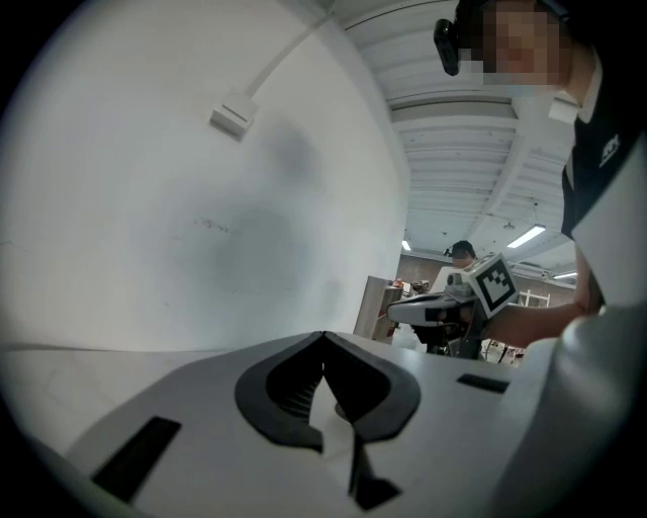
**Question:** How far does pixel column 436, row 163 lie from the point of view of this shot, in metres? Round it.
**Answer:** 1.51 metres.

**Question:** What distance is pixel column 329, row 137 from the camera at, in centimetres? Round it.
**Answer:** 53 centimetres.

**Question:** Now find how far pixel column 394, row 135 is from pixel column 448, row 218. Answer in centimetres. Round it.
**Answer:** 237 centimetres.

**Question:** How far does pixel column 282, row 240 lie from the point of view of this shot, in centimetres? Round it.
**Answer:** 45 centimetres.

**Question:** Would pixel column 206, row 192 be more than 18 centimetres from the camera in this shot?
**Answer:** Yes.

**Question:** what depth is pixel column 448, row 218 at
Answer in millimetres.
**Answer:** 2585 millimetres.

